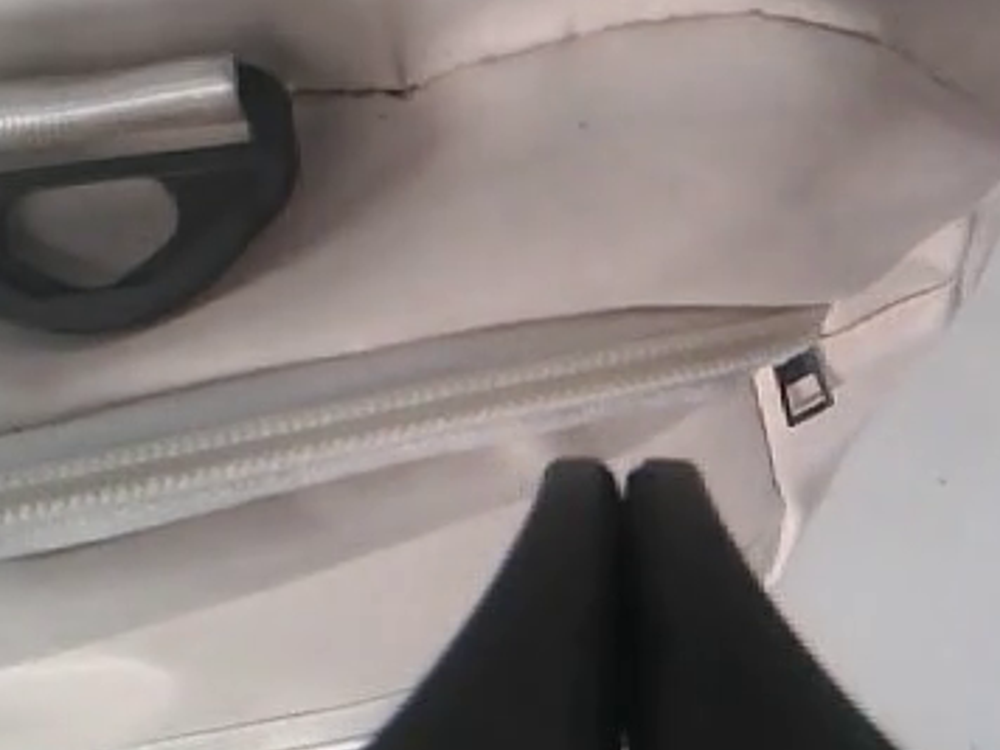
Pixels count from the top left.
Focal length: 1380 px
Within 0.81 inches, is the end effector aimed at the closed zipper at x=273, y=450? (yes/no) no
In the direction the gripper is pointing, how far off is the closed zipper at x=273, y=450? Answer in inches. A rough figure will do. 2 inches
